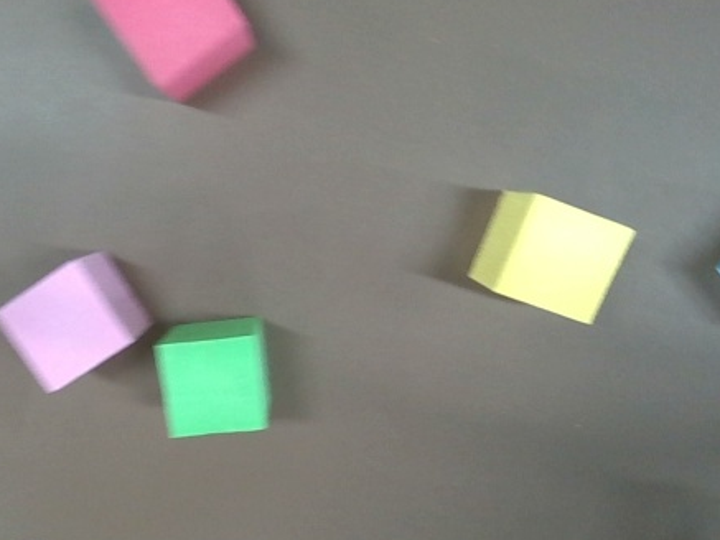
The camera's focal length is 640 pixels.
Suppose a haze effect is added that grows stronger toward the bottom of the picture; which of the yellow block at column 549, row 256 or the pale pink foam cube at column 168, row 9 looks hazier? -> the yellow block
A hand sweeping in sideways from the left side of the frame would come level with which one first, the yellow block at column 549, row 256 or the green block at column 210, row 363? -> the green block
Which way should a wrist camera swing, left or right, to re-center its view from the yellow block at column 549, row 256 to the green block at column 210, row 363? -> left
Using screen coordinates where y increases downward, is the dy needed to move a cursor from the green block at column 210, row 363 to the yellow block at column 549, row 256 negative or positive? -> negative
